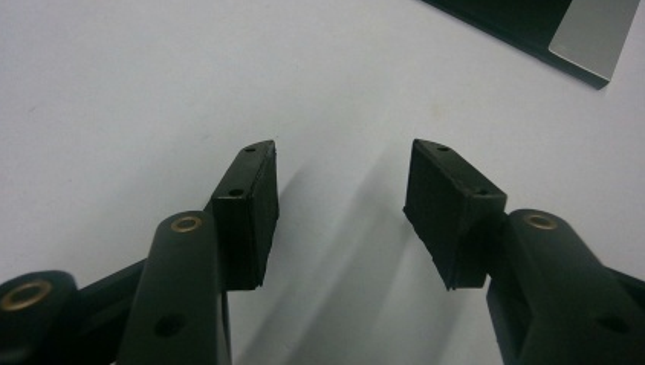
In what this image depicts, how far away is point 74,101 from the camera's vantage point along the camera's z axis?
0.407ft

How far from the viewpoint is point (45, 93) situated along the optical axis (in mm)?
125

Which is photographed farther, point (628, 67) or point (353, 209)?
point (628, 67)

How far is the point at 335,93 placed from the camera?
135 mm

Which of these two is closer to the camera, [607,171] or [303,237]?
[303,237]

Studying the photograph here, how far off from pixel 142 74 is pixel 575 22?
0.205 meters

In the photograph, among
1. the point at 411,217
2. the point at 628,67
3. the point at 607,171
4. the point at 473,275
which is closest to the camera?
the point at 473,275

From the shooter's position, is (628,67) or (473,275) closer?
(473,275)

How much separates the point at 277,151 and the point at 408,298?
2.62 inches

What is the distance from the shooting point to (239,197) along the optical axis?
0.233 ft

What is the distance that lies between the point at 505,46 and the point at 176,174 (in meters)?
0.155

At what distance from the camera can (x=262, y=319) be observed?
0.316 feet

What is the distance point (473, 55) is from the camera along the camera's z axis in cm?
15.1

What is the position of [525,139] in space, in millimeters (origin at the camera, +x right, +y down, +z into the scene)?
(81, -17, 132)

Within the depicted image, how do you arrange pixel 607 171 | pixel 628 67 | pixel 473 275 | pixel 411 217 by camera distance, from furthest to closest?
pixel 628 67, pixel 607 171, pixel 411 217, pixel 473 275

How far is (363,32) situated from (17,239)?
0.150 m

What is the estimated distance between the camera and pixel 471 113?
136 mm

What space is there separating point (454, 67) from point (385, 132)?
50 mm

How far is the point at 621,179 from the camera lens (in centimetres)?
12.8

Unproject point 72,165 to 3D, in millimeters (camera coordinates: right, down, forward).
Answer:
(-86, -6, 113)

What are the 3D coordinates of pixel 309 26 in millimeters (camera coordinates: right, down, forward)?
(-6, -71, 151)

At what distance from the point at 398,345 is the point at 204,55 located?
0.430ft

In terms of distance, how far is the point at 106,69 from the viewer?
13.2 centimetres
